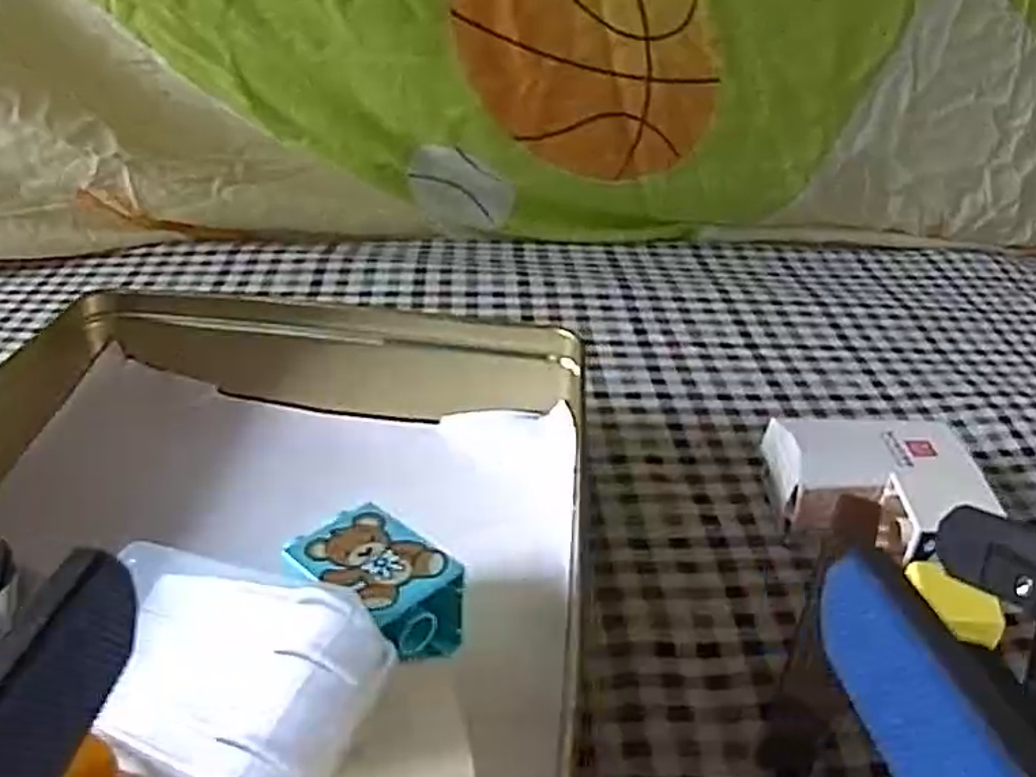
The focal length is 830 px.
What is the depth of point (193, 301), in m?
0.31
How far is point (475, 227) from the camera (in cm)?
49.6
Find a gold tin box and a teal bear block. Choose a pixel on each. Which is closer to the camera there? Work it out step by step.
Gold tin box: at (365, 343), depth ≈ 30.6 cm
Teal bear block: at (377, 566), depth ≈ 20.1 cm
Compare the depths: 20.1 < 30.6
Closer: teal bear block
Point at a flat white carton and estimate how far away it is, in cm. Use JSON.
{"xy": [870, 457], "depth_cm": 26.5}
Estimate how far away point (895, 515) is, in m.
0.24
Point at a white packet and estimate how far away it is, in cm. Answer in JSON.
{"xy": [256, 681], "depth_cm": 15.3}
